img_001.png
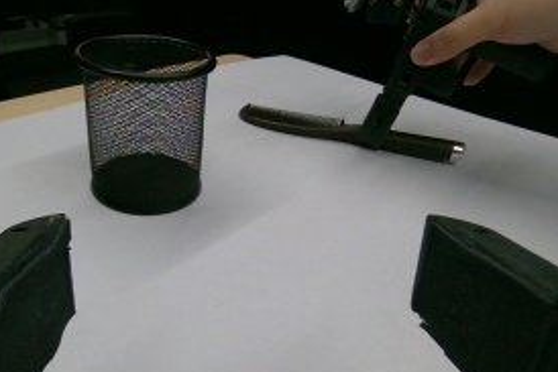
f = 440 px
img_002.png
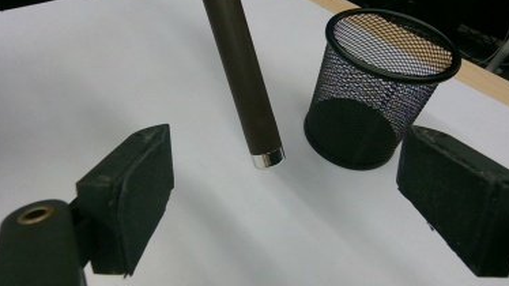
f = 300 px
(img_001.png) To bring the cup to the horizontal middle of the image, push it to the right.
